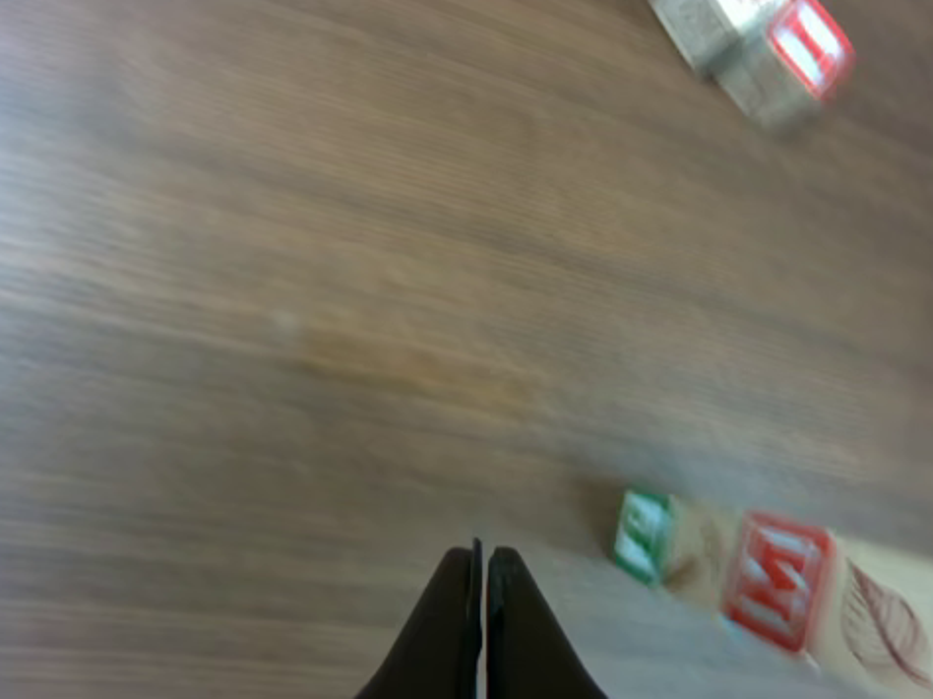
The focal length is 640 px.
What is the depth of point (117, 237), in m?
0.187
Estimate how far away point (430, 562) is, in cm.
21.0
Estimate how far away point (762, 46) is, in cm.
23.1
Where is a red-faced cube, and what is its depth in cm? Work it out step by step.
Pixel: (786, 75)
Opposite edges: (759, 32), (823, 102)
Size in the image = √((823 − 759)² + (102 − 32)²) = 95 px
Physical size ≈ 3.5 cm
Distance = focal length × physical size ÷ size in the image = 640 × 3.5 ÷ 95 = 23.6 cm
